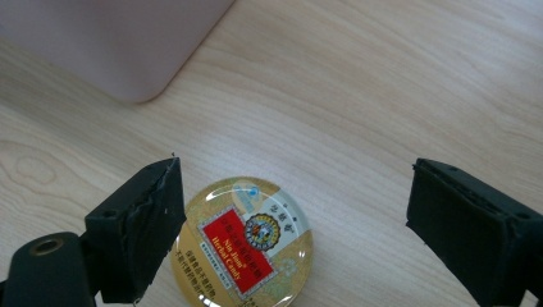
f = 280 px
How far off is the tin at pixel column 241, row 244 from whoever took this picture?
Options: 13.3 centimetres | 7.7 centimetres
13.3 centimetres

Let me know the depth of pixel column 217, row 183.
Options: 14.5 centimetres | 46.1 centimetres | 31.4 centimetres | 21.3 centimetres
14.5 centimetres

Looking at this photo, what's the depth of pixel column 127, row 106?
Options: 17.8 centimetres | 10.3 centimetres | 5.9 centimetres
17.8 centimetres

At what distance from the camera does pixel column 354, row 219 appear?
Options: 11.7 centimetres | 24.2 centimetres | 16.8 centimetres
16.8 centimetres

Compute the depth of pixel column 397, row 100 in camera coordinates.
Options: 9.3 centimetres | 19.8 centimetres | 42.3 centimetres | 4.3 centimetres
19.8 centimetres

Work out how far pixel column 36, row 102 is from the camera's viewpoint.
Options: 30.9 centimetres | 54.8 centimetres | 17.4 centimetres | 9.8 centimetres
17.4 centimetres

